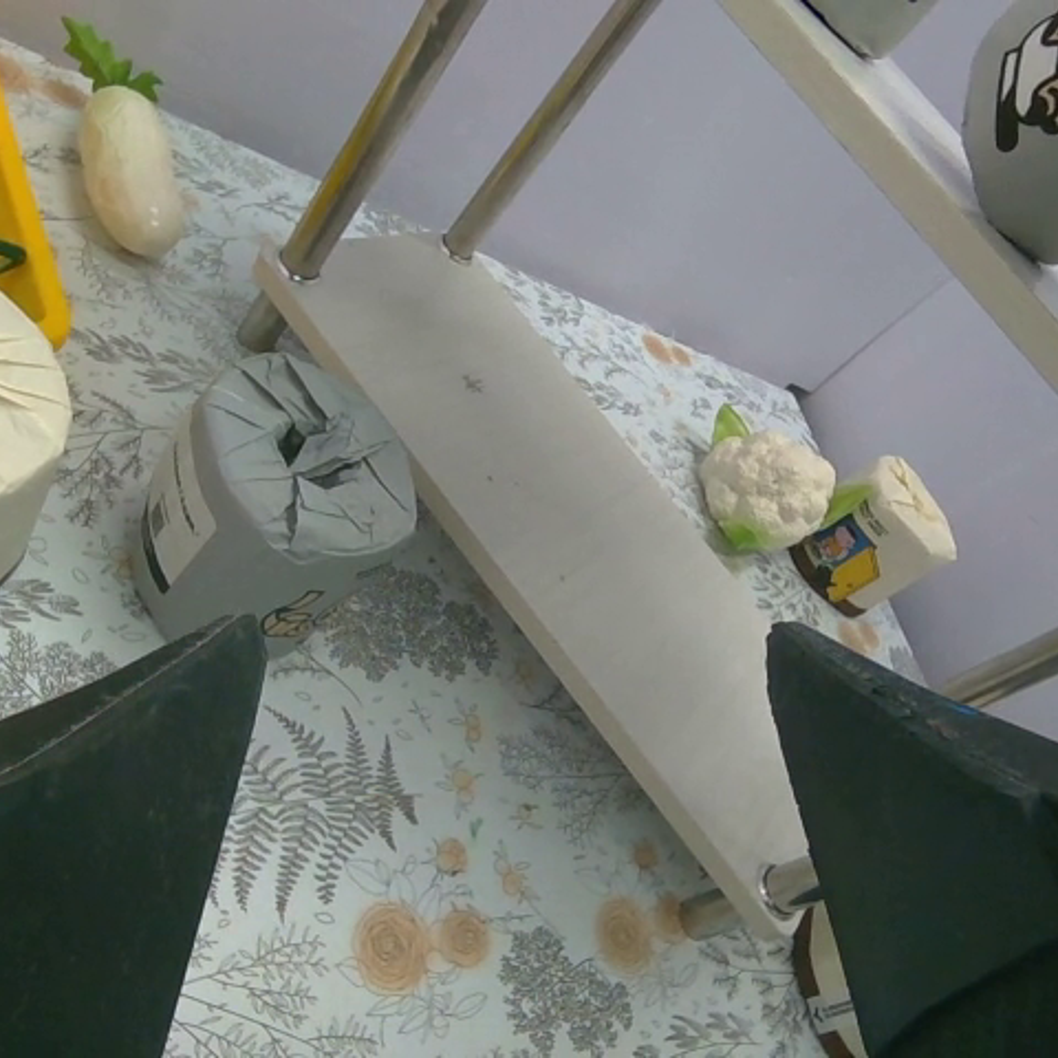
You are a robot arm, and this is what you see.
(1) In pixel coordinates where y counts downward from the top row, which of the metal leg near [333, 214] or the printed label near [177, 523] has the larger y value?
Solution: the printed label
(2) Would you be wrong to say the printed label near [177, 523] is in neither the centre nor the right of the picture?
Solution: no
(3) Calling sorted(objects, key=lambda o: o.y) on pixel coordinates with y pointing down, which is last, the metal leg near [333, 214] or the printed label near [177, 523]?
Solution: the printed label
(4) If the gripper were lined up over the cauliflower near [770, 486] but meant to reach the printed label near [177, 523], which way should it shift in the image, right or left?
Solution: left
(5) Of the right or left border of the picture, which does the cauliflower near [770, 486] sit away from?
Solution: left
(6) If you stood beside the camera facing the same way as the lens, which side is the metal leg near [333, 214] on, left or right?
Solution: left
